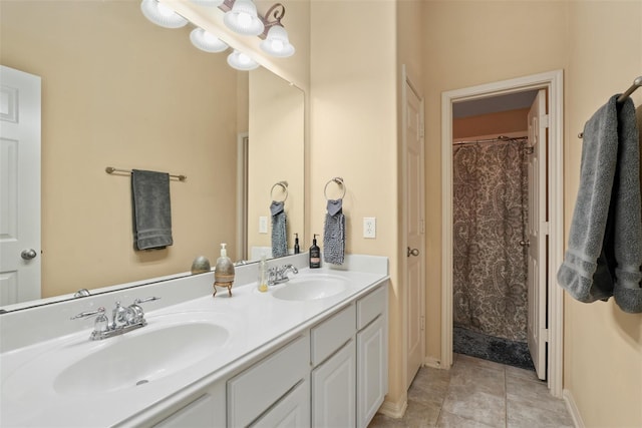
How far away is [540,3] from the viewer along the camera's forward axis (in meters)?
2.10

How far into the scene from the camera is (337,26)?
6.62 feet

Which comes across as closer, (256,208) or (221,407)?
(221,407)

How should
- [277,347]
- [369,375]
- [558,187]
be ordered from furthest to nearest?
[558,187] > [369,375] > [277,347]

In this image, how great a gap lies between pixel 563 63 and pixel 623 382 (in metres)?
1.88

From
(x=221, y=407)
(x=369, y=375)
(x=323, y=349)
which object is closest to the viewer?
(x=221, y=407)

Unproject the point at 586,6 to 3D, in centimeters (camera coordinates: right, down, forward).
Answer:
(140, -109, 165)

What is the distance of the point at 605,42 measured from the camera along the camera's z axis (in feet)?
4.56

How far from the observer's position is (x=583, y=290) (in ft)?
3.50

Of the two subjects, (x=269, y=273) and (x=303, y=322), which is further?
(x=269, y=273)

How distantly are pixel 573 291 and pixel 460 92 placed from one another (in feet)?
5.51

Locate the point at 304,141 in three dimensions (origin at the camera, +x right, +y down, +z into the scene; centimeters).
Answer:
(-11, -47, 204)

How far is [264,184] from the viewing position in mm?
1785

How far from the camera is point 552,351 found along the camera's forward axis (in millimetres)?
2064

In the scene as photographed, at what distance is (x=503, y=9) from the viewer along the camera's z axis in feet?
7.26

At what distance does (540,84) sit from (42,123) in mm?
2632

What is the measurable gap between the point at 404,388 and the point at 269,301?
1.18 meters

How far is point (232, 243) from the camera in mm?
1519

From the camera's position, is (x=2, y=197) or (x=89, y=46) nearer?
(x=2, y=197)

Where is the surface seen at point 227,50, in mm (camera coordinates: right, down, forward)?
(-451, -786, 1510)

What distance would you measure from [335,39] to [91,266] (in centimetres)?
184

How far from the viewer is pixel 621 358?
1209 millimetres

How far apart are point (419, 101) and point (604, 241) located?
1.58m
